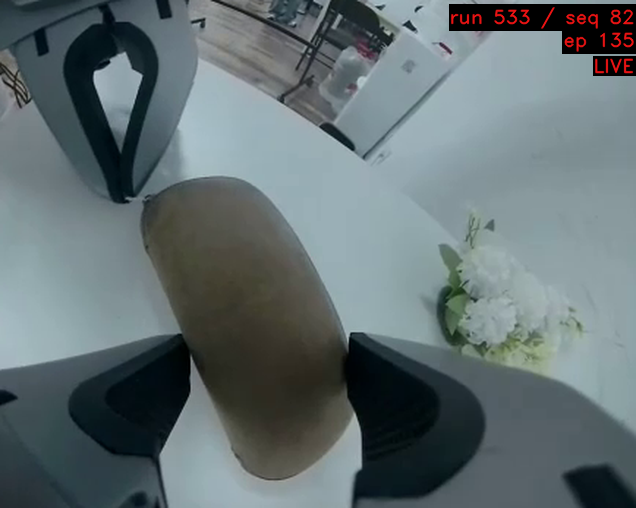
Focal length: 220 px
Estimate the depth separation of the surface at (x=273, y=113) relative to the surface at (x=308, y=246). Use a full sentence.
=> Measured from the camera, the surface at (x=273, y=113) sits behind the surface at (x=308, y=246) by 1.4 inches.
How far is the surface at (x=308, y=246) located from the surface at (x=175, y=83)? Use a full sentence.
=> The distance from the surface at (x=308, y=246) to the surface at (x=175, y=83) is 5.8 inches.
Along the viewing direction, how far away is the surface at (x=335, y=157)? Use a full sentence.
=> Seen from the camera, the surface at (x=335, y=157) lies at a depth of 9.4 inches.
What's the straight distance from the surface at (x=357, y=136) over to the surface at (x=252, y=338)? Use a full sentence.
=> The segment joining the surface at (x=357, y=136) and the surface at (x=252, y=338) has a length of 62.8 inches.
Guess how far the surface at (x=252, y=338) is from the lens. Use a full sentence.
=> The camera is separated from the surface at (x=252, y=338) by 3.1 inches.
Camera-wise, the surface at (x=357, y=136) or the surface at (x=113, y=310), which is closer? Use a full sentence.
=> Of the surface at (x=357, y=136) and the surface at (x=113, y=310), nearest the camera position is the surface at (x=113, y=310).
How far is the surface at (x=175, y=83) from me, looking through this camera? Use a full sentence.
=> The distance from the camera to the surface at (x=175, y=83) is 3.0 inches.
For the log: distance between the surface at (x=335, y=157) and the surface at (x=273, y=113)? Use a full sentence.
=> The surface at (x=335, y=157) and the surface at (x=273, y=113) are 3.5 inches apart.
